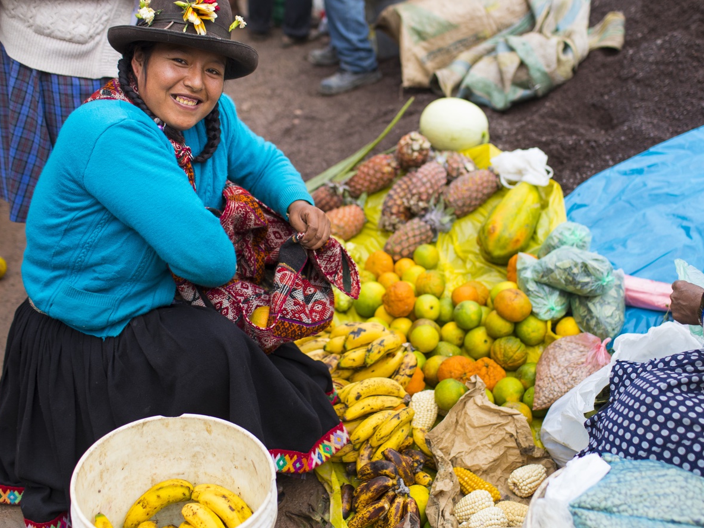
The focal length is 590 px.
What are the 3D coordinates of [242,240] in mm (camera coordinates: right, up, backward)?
(-473, 104, -2593)

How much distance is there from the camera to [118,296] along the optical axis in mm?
2202

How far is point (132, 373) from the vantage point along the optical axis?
7.27ft

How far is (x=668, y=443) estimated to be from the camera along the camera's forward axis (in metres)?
1.81

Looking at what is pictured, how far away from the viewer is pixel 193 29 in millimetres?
2060

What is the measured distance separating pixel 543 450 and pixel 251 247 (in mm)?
1576

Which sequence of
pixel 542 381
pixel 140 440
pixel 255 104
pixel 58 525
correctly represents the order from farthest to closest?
pixel 255 104, pixel 542 381, pixel 58 525, pixel 140 440

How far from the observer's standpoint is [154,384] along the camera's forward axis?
224 centimetres

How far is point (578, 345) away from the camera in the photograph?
286 cm

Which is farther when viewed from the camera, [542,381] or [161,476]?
[542,381]

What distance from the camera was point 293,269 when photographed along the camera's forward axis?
2485mm

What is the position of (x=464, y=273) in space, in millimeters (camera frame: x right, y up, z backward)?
(718, -60, -3734)

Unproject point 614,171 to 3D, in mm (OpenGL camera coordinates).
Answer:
(1709, 603, -3770)

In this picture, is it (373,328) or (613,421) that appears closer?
(613,421)

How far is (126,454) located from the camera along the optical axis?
198 cm

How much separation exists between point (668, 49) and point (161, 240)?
4326 millimetres

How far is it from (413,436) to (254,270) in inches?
41.4

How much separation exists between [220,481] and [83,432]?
0.61 m

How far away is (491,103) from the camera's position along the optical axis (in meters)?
4.95

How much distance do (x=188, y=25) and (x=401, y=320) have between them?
1.92 m

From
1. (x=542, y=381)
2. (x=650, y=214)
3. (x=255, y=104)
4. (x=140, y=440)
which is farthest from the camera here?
(x=255, y=104)

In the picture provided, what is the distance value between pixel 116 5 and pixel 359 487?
8.06 feet
